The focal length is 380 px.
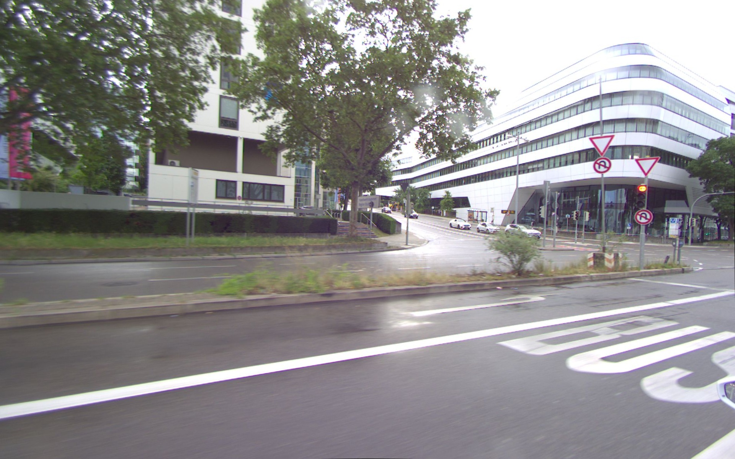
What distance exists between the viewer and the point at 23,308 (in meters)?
5.57

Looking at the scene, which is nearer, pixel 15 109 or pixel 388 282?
pixel 388 282

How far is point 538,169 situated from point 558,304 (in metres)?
64.9

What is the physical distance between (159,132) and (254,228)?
8.28m

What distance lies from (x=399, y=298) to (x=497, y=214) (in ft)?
249

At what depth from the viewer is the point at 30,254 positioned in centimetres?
1425

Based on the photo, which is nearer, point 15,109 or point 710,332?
point 710,332

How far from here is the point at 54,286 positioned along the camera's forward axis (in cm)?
883

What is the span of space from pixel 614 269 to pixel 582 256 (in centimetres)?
116

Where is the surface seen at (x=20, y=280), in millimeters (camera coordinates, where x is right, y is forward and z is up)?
(-8848, 9532, -1182)

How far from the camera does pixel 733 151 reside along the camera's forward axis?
52.1 meters

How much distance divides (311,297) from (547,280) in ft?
24.4

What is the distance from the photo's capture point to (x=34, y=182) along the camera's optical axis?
2547 centimetres

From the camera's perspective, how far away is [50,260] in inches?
558

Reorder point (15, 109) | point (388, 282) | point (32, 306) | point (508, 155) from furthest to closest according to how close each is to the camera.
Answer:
point (508, 155)
point (15, 109)
point (388, 282)
point (32, 306)

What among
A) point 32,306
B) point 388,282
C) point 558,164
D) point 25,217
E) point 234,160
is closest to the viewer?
point 32,306

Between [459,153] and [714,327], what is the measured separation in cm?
2048

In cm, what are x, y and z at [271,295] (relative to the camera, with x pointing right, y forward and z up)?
(-185, 706, -114)

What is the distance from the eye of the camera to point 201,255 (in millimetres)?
16843

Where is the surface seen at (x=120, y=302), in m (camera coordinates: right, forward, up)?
(-4.07, 6.13, -1.10)

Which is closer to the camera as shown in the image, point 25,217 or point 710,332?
point 710,332

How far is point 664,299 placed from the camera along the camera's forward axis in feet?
28.6

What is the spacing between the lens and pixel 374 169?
4625 cm
